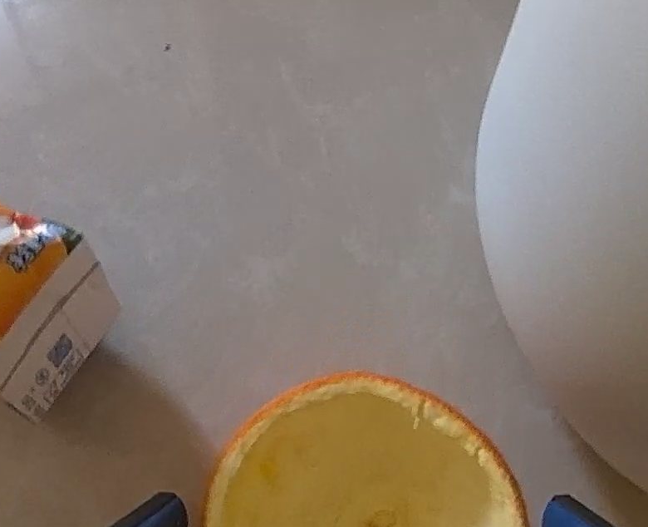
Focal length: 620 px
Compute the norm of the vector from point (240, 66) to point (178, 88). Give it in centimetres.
2.3
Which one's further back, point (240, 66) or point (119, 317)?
point (240, 66)
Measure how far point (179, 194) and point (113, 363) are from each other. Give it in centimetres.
5.4
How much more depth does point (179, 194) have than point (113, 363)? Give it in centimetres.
2.4
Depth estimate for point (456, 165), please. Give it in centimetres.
19.1
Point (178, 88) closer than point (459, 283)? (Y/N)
N.
